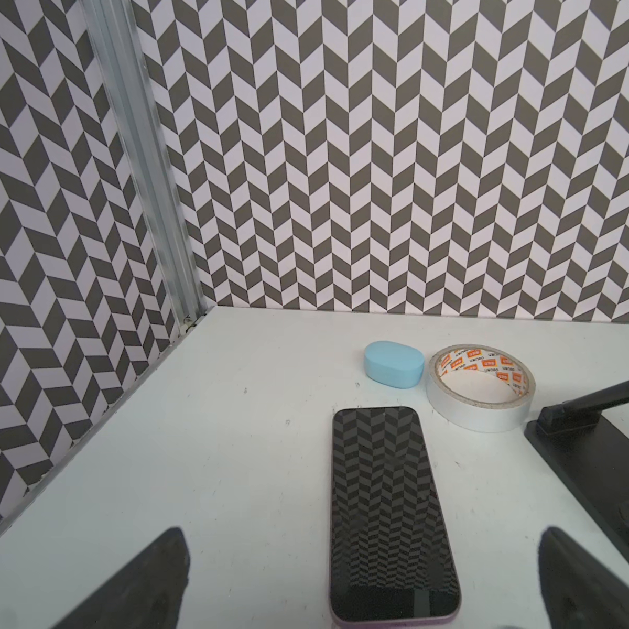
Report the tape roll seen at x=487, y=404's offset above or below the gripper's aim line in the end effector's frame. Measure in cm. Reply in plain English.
You'd move 8.3 centimetres down.
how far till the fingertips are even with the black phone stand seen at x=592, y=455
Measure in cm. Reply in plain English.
Approx. 13.9 centimetres.
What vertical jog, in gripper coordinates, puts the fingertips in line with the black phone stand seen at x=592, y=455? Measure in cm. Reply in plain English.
You'd move 10.1 centimetres down.
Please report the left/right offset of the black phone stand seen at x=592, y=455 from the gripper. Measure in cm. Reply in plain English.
17.9 centimetres to the right.
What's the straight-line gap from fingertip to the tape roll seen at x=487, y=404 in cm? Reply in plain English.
22.2 centimetres from the fingertips.
